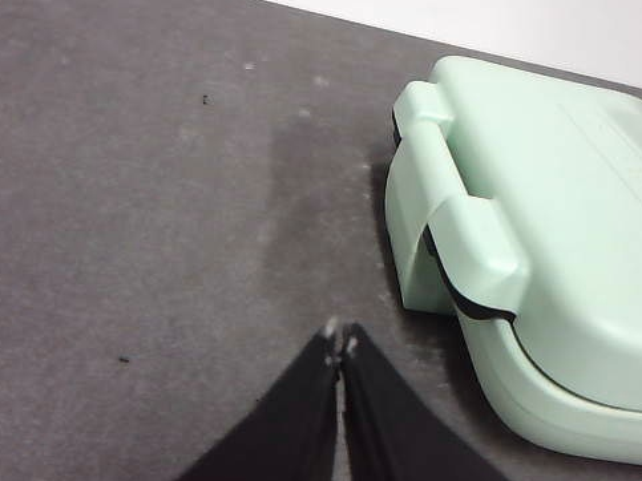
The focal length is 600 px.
> Is the griddle cover at column 598, row 238 right of the gripper or left of it?
Right, that's it.
> How far ahead of the fingertips is the griddle cover at column 598, row 238, measured along the gripper's pointing direction?
0.117 metres in the pointing direction.
